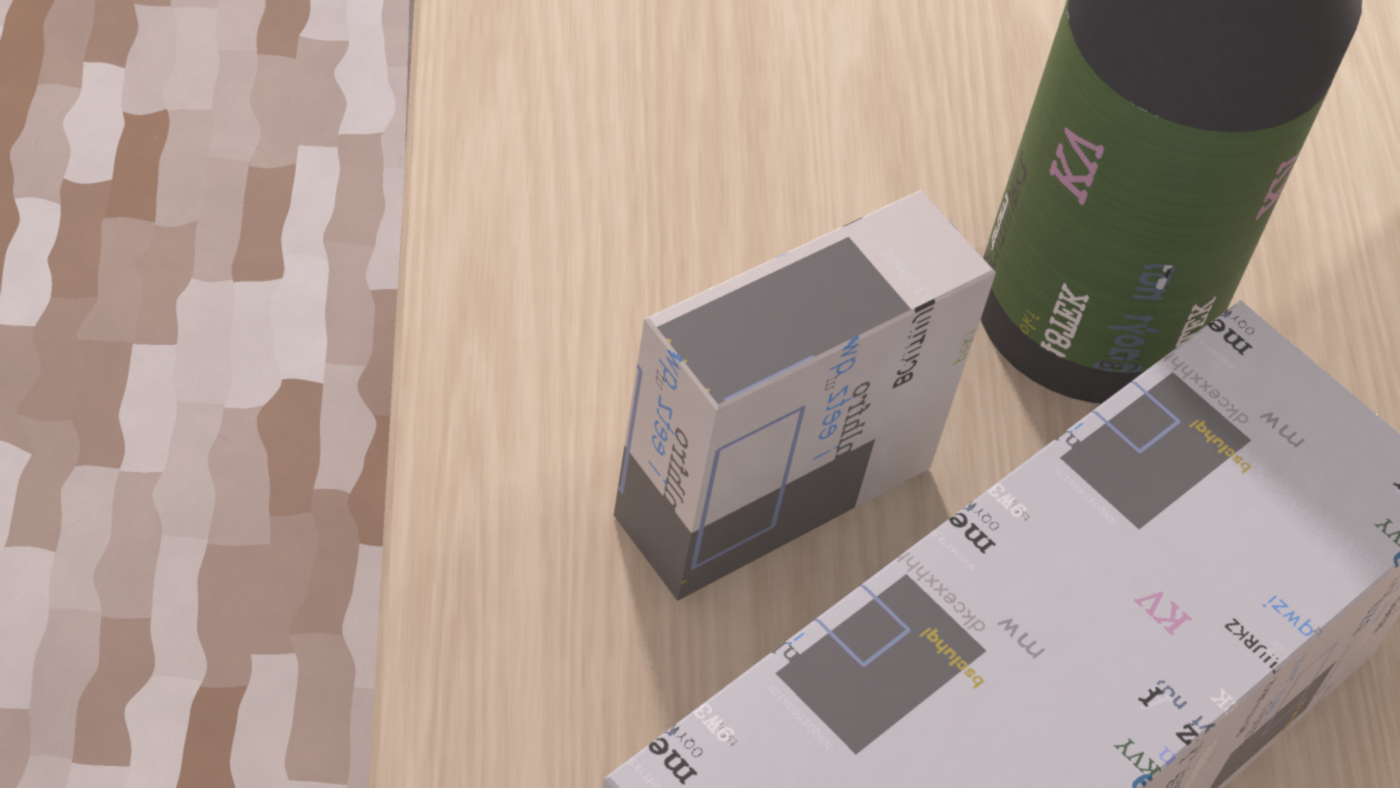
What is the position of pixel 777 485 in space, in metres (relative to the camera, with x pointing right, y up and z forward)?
(0.019, -0.022, 0.613)

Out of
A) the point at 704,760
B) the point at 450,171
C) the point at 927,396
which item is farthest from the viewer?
the point at 450,171

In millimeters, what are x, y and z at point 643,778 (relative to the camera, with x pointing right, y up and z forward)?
(-12, -79, 517)

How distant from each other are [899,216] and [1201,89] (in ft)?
0.252

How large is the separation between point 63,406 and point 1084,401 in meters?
0.938

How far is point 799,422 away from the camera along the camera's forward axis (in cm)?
59.4

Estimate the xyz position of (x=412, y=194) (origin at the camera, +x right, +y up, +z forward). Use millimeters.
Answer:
(-80, 56, 699)

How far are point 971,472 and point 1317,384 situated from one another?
103mm

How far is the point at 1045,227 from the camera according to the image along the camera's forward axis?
2.116 ft

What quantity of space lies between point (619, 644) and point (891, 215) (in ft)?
0.412

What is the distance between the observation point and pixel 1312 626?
0.558 m

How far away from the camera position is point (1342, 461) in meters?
0.586

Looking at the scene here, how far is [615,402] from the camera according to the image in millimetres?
665

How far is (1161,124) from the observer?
59.5cm

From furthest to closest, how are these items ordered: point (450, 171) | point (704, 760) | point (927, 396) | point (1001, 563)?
1. point (450, 171)
2. point (927, 396)
3. point (1001, 563)
4. point (704, 760)

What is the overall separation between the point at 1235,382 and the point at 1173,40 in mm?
83

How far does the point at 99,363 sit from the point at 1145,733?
107.7 cm

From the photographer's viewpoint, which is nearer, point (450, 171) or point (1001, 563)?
point (1001, 563)

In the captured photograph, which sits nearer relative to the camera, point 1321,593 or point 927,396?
point 1321,593

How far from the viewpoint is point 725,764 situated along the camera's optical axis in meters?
0.521

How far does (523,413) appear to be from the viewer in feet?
2.163

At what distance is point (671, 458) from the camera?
1.955 feet

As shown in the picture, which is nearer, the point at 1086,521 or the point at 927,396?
the point at 1086,521
